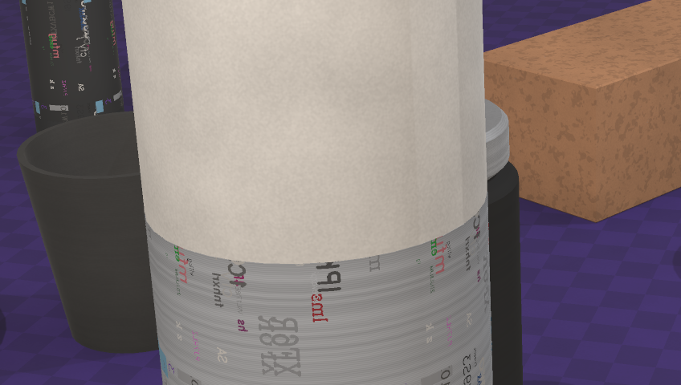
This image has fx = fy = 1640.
> So how far away from us is point (143,283) in this picture? (in inches) A rough figure will do. Just the number.
27
> If you stretched a string from point (143,283) straight to point (345,314), how long would it be? (in inches) A rough figure will do. Just the number.
12
> depth of point (90,89)
(in inches) A rough figure will do. Just the number.
37
> What's the distance to point (573,22) from the camera position? (in inches) A rough figure will do. Just the number.
45
> Estimate the real-world distance between point (553,163) and point (573,22). (in inches) A rough figure will do. Just the number.
14
